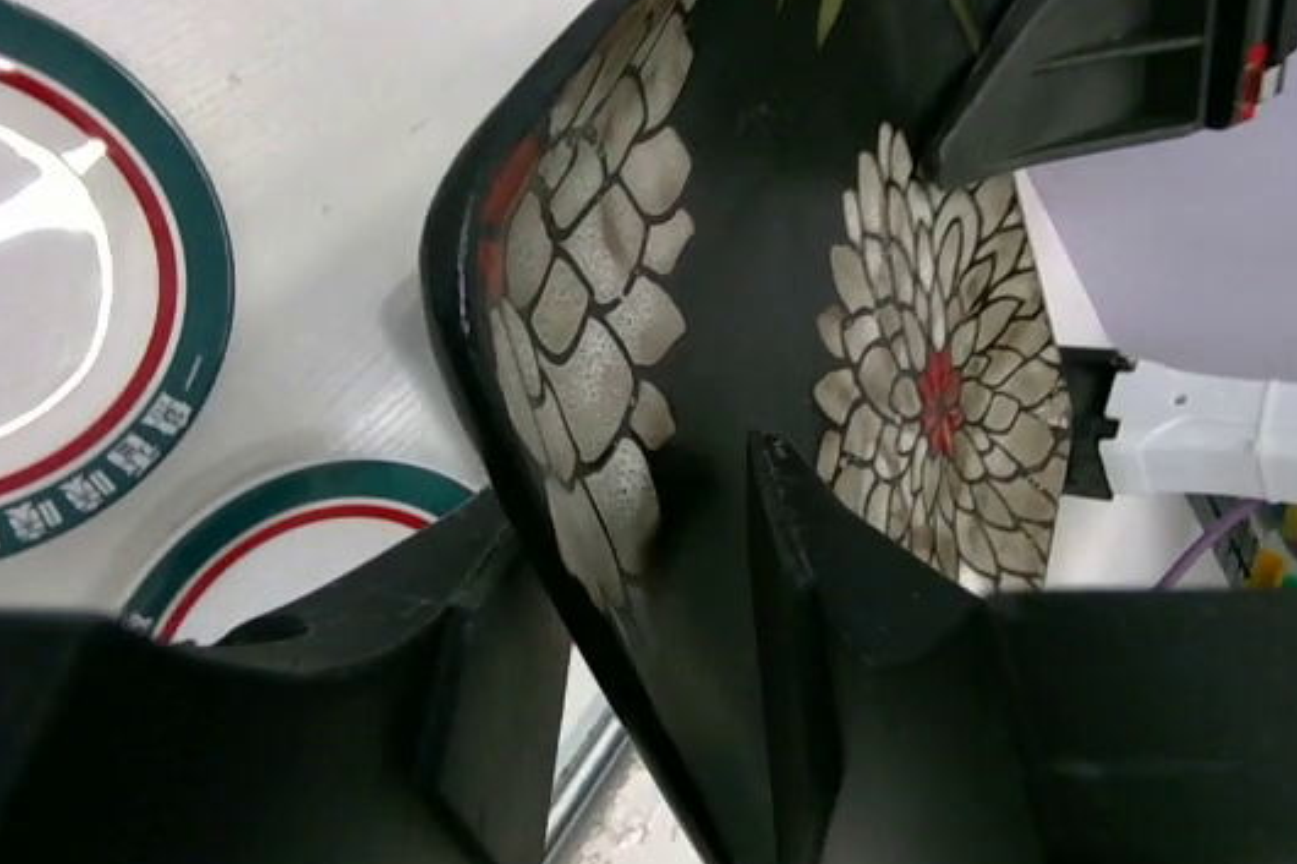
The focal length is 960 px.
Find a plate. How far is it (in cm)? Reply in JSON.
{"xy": [72, 258], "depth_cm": 34.6}
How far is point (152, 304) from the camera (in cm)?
36.0
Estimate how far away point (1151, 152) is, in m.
0.745
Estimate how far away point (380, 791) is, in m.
0.058
